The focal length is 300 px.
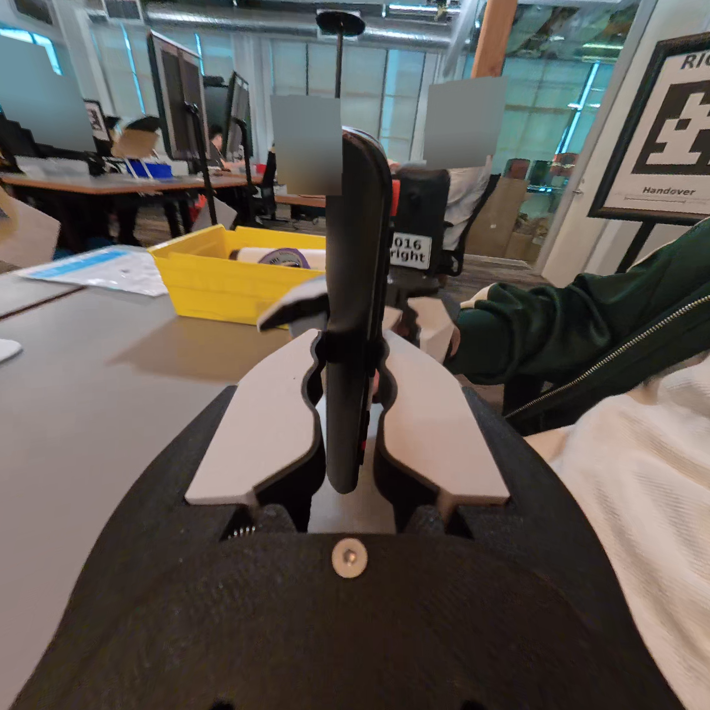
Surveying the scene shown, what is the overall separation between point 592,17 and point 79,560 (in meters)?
5.86

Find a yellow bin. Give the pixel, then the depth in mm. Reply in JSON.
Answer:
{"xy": [230, 280], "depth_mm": 418}

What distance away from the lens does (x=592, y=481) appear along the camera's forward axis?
209mm

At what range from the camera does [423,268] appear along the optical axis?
0.868 feet

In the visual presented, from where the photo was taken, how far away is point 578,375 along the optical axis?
0.34 m

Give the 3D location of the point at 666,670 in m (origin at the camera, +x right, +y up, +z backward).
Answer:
(0.150, -0.152, -0.143)

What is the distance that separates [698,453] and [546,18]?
5874 mm

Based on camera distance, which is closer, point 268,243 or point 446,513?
point 446,513

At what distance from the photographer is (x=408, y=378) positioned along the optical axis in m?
0.10

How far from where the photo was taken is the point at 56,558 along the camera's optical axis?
0.19 meters

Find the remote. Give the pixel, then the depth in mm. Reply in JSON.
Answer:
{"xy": [355, 307], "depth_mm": 106}

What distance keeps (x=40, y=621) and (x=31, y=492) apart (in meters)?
0.10

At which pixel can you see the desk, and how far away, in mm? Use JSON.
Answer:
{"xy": [96, 384], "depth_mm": 325}

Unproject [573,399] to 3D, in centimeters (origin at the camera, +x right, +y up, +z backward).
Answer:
(24.3, -5.0, -33.1)

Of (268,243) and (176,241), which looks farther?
(268,243)

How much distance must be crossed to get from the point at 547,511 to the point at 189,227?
382.9 centimetres

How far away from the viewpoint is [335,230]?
3.80 inches

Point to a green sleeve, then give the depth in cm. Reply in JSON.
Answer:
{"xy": [557, 330], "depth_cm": 34.0}

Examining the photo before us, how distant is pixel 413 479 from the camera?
0.07 m

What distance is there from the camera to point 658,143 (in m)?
0.62

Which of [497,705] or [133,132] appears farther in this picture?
[133,132]
